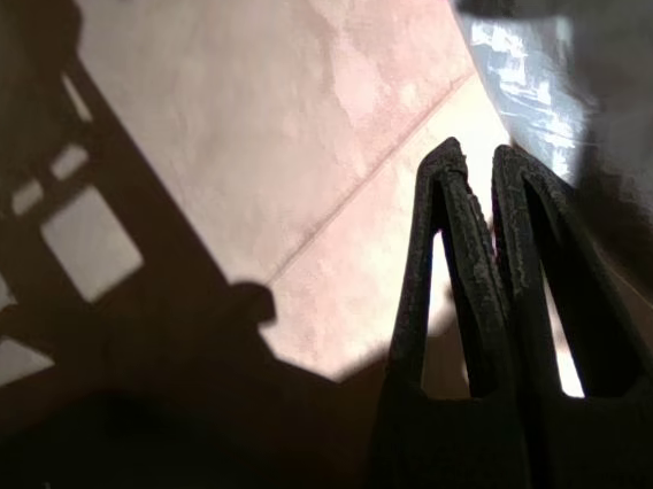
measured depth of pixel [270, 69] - 18.1in.
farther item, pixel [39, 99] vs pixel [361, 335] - Pixel [39, 99].
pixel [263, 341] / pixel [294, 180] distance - 4.5in.
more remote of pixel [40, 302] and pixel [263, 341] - Pixel [40, 302].
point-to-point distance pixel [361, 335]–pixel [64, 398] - 10.7in.
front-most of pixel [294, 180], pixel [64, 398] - Pixel [294, 180].
